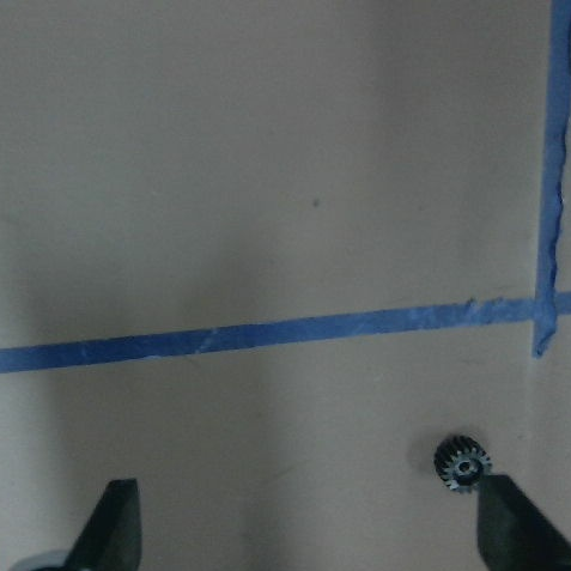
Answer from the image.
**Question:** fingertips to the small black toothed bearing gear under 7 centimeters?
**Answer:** nope

